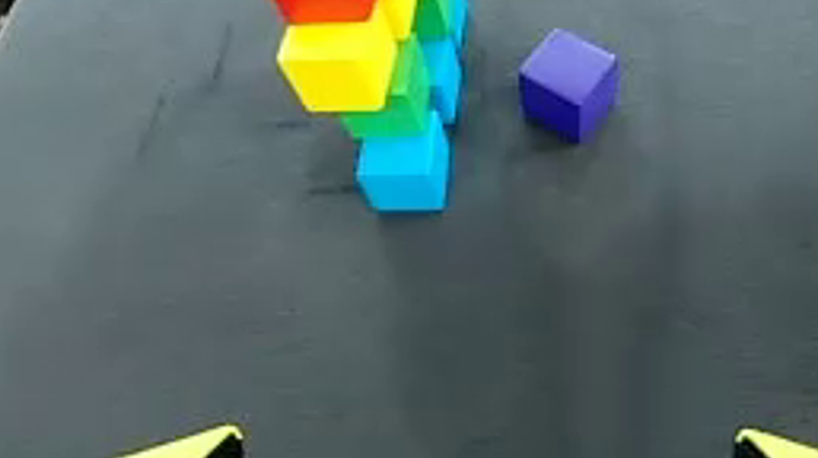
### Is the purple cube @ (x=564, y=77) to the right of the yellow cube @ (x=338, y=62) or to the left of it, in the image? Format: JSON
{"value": "right"}

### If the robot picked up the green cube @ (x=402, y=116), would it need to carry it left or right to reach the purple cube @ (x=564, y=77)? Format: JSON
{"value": "right"}

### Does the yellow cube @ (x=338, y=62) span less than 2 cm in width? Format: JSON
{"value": false}

